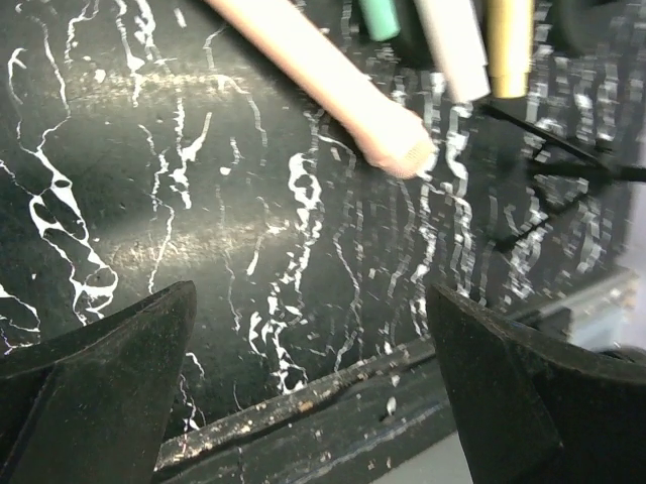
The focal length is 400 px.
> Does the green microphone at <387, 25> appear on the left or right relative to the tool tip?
For the green microphone at <387, 25>, it's right.
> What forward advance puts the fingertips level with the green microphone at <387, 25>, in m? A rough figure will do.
That'd be 0.22 m.
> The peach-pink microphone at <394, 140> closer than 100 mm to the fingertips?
no
